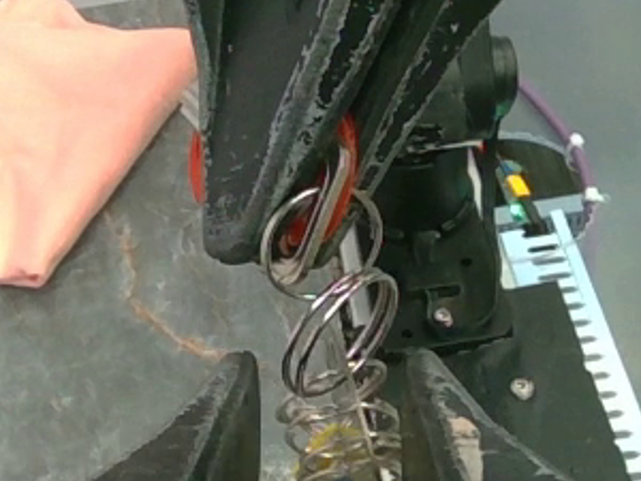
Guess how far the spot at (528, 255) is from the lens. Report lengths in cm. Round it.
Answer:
51
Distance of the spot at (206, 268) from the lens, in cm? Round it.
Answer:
53
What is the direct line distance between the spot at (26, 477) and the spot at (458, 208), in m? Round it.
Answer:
0.26
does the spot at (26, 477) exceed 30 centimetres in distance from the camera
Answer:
Yep
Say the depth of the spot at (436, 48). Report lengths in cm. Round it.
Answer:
12
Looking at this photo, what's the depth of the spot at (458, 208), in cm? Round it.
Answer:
50
